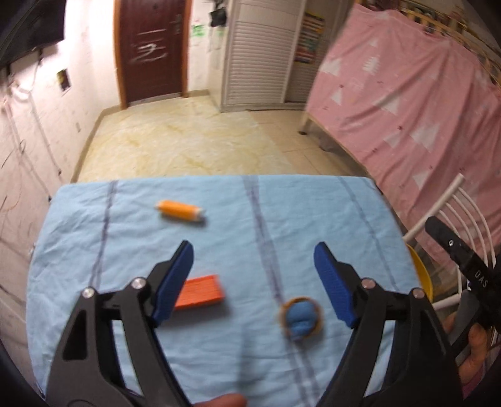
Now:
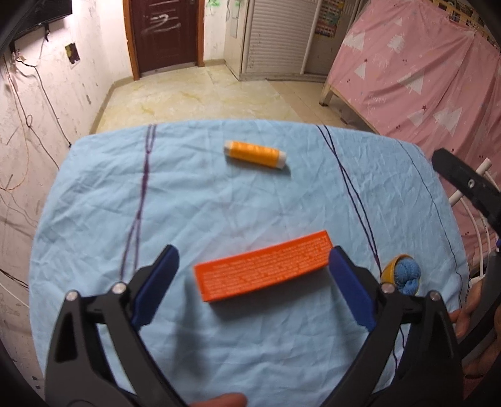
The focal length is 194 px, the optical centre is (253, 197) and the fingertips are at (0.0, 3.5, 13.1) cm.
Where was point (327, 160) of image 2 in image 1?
[244, 210]
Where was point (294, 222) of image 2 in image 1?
[201, 266]
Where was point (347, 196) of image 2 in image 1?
[255, 243]
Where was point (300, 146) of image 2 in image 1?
[221, 199]
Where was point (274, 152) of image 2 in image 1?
[192, 209]
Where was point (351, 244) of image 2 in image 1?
[251, 285]
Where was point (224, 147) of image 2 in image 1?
[155, 205]
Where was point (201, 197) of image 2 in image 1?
[139, 243]
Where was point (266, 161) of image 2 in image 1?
[186, 216]
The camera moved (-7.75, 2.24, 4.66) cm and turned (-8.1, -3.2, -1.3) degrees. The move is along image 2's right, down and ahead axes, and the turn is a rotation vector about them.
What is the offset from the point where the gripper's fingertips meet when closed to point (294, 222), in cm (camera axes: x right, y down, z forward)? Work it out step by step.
Same point in image 1: (201, 266)
Lens distortion: small
Without the rotation = (201, 266) rotated by (8.1, 3.2, 1.3) degrees = (213, 235)
Parallax in x = 213 − 294 = -81 px
Pixels from centre = 213 − 253 = -40 px
Depth = (focal length × move right − pixels from centre × move ahead) ÷ parallax = (194 × (-7.75) − (-40) × 4.66) ÷ (-81) = (-1503.5 − (-186.4)) ÷ (-81) = -1317.1 ÷ (-81) = 16.3 cm
Right of the camera = (x − centre x) × depth ÷ focal length = (294 − 253) × 16.3 ÷ 194 = 3.4 cm
Down from the camera = (y − centre y) × depth ÷ focal length = (222 − 197) × 16.3 ÷ 194 = 2.1 cm
From the fingertips = (right, down, depth) − fingertips = (3.4, 2.1, 16.3) − (0.0, 3.5, 13.1) = (3.4, -1.4, 3.2) cm
Would the fingertips close on that exact spot? no
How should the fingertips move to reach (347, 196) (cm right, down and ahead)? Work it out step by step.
Same point in image 1: (255, 243)
Lens distortion: too large to triangulate
Estimated depth ≈ 17.5 cm
Right of the camera ≈ 9.2 cm
Down from the camera ≈ -0.1 cm
From the fingertips = (right, down, depth) − fingertips = (9.2, -0.1, 17.5) − (0.0, 3.5, 13.1) = (9.2, -3.6, 4.4) cm
Would the fingertips close on that exact spot? no
